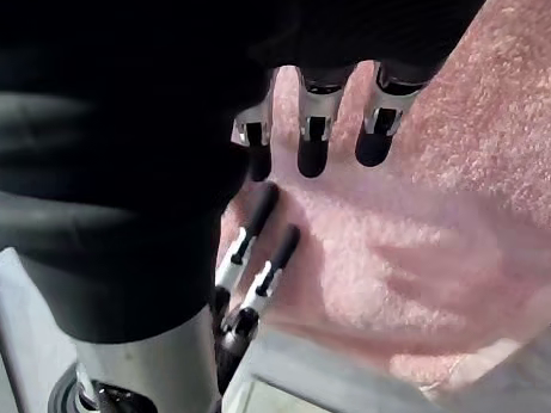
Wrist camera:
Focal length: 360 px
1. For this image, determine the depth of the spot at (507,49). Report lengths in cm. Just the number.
16.3
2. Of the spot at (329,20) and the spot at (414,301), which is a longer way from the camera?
spot at (414,301)
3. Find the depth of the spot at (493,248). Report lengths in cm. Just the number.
19.3
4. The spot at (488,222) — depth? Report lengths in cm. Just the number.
19.1
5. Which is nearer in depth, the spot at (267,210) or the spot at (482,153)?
spot at (482,153)
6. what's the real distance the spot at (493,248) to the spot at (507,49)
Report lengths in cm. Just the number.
9.4
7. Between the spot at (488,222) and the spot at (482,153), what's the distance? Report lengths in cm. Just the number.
3.7
